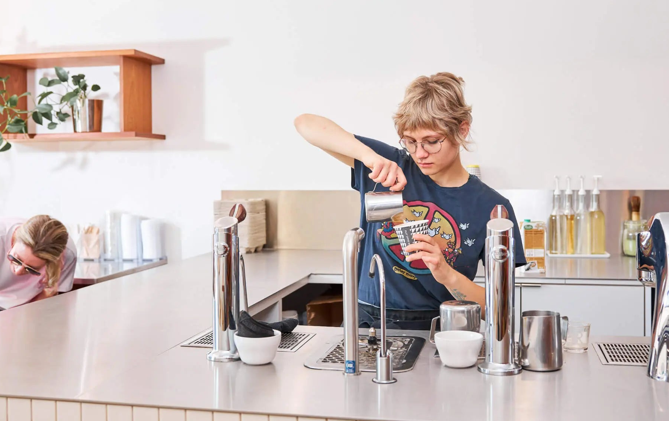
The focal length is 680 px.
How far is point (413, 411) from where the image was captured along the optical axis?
39.4 inches

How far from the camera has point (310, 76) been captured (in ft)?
10.8

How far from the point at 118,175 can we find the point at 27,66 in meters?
0.72

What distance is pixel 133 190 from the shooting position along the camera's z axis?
3.48 meters

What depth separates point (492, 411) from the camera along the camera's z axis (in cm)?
100

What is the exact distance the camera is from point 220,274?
1.27 meters

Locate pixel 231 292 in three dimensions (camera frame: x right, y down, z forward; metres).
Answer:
(-0.19, 0.15, 1.27)

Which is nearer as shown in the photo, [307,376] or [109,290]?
[307,376]

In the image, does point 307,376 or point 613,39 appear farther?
point 613,39

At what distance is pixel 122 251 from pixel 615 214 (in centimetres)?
234

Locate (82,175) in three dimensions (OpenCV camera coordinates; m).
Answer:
(-1.30, -0.18, 3.53)

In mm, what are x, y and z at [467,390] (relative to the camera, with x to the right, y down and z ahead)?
(213, 288, 1097)

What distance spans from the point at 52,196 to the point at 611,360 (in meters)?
3.03

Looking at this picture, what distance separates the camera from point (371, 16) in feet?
10.5

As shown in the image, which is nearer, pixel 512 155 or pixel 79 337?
pixel 79 337

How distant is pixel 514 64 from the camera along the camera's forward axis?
10.1ft

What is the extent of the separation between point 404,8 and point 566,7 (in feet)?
2.37

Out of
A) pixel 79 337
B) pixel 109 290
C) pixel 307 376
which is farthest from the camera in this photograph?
pixel 109 290

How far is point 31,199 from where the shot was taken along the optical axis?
11.7 ft

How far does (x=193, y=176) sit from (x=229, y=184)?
191 millimetres

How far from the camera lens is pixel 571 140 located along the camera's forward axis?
3.07m

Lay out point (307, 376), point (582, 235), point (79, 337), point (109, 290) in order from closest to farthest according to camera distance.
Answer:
1. point (307, 376)
2. point (79, 337)
3. point (109, 290)
4. point (582, 235)

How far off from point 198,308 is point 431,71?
71.3 inches
